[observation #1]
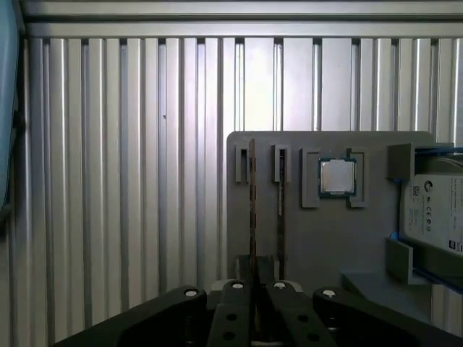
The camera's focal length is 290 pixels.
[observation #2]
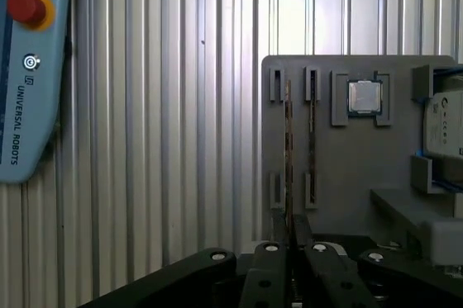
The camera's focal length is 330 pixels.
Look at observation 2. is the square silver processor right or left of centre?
right
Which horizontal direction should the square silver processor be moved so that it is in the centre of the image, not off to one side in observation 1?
left
